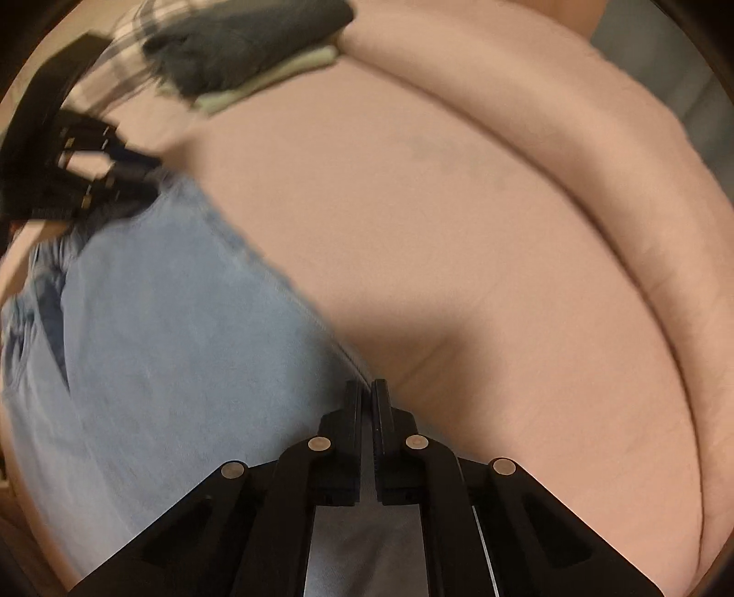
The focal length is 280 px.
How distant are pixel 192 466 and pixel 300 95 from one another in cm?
26.9

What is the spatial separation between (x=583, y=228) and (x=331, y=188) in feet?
0.590

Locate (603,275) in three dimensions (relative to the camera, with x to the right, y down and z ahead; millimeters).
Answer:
(169, -24, 148)

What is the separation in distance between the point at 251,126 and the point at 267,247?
0.117 m

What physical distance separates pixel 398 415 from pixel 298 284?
0.243 ft

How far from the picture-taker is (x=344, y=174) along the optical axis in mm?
154

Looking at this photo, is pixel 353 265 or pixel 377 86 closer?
pixel 353 265

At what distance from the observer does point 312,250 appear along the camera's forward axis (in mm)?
135

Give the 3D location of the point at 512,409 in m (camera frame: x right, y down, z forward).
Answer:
(0.070, 0.048, 0.118)

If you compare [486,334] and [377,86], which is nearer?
[486,334]

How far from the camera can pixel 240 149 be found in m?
0.158

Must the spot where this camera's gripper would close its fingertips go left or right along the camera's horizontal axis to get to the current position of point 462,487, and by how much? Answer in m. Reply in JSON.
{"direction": "right", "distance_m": 0.022}

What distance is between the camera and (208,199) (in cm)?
14.4

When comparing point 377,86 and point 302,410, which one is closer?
point 302,410

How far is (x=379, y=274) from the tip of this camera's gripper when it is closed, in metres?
0.054

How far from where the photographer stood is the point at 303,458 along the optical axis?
0.068m

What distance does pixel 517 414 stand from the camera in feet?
0.383

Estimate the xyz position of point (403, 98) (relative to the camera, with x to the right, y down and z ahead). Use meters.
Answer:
(0.032, -0.178, 0.190)

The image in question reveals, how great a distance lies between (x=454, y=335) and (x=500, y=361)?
1.08 inches

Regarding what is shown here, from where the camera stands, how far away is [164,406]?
0.106 metres

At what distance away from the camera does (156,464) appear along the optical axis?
0.095m

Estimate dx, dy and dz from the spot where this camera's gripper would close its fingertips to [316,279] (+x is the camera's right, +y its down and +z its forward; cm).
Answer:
(-2.4, -5.0, 0.1)

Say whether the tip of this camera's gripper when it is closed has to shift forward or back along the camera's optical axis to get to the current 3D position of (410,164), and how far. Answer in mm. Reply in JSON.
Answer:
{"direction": "forward", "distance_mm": 33}

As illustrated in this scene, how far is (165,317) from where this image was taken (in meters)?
0.120

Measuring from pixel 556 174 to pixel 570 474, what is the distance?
20.4 centimetres
